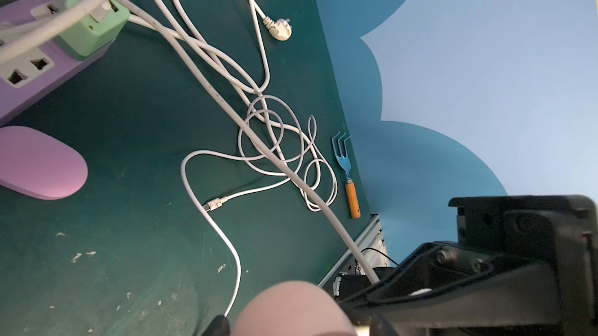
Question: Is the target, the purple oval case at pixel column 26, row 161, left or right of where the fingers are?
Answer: left

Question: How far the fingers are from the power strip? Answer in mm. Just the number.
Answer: 244

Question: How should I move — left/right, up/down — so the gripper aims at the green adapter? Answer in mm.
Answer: 151 left, then 83 up

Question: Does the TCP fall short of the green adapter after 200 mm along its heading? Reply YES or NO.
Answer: NO

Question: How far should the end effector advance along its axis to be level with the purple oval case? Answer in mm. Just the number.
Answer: 105

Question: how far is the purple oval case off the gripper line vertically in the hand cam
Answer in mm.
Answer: 11 up

